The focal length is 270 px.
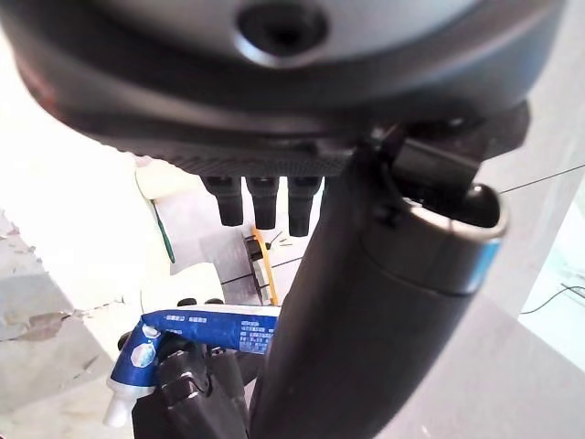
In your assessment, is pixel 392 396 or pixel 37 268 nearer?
pixel 392 396

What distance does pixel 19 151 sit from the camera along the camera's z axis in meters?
0.228

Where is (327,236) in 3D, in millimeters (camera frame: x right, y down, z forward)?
(9, 2, 68)

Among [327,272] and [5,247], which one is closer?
[327,272]

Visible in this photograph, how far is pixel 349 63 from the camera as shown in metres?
0.050

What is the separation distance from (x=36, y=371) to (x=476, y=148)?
1.447ft

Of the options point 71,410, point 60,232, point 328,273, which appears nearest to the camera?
point 328,273

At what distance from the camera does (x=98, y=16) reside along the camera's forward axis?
45mm

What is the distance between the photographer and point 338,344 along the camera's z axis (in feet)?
0.225

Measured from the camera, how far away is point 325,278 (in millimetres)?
69

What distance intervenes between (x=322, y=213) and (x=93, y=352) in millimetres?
370

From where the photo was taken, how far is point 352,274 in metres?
0.063

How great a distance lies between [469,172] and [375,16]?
1.37 inches

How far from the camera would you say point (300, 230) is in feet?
0.500

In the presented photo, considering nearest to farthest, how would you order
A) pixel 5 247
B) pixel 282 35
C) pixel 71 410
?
1. pixel 282 35
2. pixel 5 247
3. pixel 71 410

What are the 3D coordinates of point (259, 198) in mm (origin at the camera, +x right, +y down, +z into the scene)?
(-18, -17, 149)

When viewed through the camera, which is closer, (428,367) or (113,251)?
(428,367)

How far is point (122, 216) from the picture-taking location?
1.513 feet

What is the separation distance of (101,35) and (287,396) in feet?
0.332

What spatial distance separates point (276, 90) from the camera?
2.03 inches

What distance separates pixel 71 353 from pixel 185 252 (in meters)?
0.570

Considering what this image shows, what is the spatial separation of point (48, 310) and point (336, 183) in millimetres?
330

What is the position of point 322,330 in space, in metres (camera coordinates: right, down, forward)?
(0.008, 0.026, 0.070)
